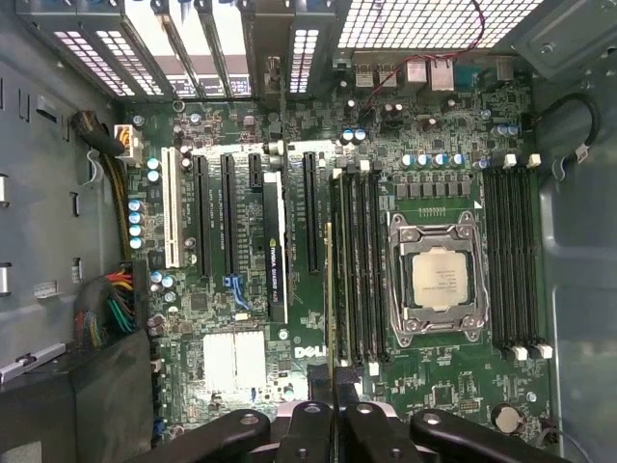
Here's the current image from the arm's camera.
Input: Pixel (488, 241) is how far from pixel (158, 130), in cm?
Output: Straight line: 27.0 cm.
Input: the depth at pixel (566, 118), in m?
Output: 0.276 m from the camera.
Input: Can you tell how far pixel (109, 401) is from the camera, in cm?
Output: Depth: 19.6 cm.
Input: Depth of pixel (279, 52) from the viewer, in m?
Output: Somewhere near 0.220 m.
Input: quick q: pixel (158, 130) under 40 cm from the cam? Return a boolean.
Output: true
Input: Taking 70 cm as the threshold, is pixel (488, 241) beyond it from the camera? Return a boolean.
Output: false
